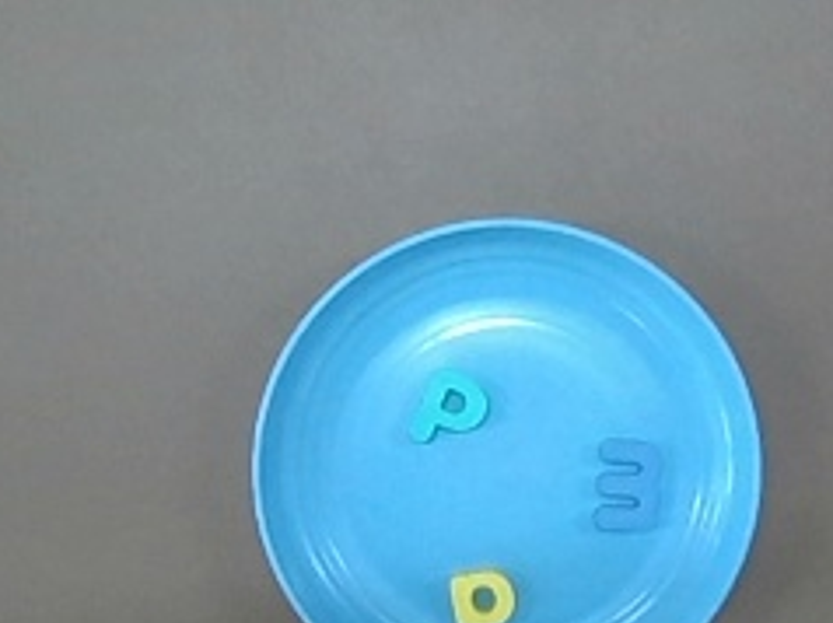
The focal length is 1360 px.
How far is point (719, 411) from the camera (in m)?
0.53
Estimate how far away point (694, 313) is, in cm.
51.9
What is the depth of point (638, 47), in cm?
54.0
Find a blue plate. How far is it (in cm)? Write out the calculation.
Position in the image: (505, 432)
Edge pixels: (253, 470), (761, 470)
Size in the image = 761 - 253 = 508 px
Actual size ≈ 19.8 cm
Depth = focal length * actual size / size in the image = 1360 * 19.8 / 508 = 53.0 cm
